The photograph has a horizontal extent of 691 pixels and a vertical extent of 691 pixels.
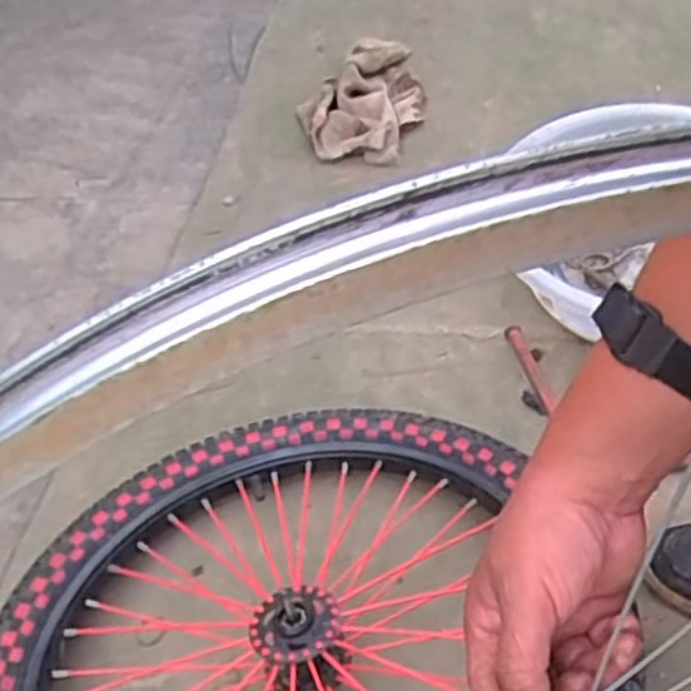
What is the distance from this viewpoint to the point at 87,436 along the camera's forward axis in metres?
0.174

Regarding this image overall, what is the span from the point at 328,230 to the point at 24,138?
1.289 m

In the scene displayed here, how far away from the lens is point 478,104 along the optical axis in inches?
48.72

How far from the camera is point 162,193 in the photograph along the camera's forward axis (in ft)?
3.962

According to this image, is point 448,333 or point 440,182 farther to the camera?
point 448,333

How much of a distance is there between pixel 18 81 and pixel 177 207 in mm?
445

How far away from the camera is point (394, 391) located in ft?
3.025

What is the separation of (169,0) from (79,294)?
672 mm

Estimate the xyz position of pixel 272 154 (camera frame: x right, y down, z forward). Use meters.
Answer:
(-0.097, -0.256, 1.230)

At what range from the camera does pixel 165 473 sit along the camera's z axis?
2.647 feet

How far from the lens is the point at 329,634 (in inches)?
25.40

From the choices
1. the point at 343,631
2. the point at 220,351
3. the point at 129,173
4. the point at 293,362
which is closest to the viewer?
the point at 220,351

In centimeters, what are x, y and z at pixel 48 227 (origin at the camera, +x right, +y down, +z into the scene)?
(-38.2, -15.1, 119.5)

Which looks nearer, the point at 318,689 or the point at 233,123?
the point at 318,689

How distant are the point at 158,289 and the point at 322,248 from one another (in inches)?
1.34

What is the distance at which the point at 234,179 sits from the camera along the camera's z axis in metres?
1.197

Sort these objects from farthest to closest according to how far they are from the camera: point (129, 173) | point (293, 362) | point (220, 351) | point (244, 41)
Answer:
point (244, 41) → point (129, 173) → point (293, 362) → point (220, 351)

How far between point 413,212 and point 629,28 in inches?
48.64

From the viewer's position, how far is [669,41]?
1.255 meters

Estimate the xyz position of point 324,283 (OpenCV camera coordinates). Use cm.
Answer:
(-0.3, -1.1, 16.2)

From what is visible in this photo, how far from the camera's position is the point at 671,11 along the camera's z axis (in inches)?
50.80

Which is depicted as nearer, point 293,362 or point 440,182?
point 440,182

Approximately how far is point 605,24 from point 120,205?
724mm
